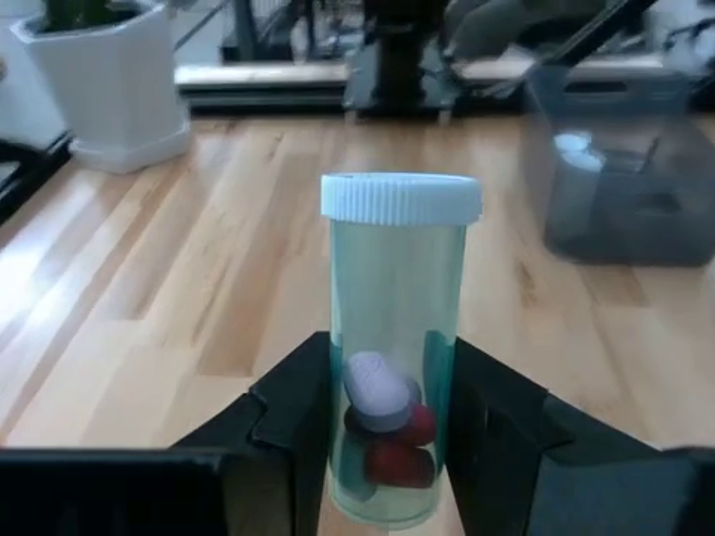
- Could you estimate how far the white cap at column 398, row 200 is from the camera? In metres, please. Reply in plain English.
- From the viewpoint of this photo, the white cap at column 398, row 200 is 0.075 metres away.
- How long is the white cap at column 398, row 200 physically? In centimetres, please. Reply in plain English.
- At full length, the white cap at column 398, row 200 measures close to 2.6 centimetres.
